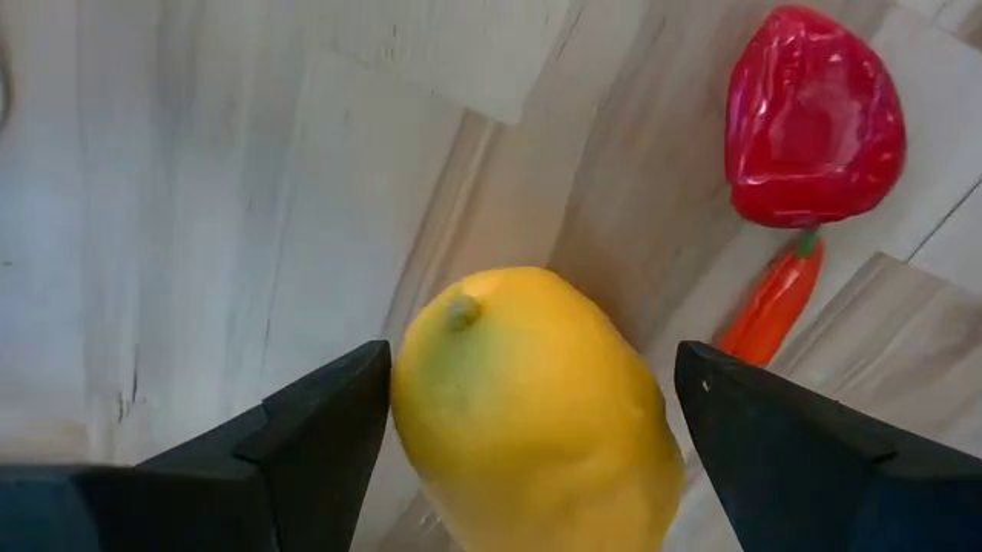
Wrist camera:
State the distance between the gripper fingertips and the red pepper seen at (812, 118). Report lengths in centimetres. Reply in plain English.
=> Roughly 7.0 centimetres.
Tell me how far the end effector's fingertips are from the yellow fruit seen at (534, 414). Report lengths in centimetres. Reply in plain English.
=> Around 1.8 centimetres to the yellow fruit seen at (534, 414).
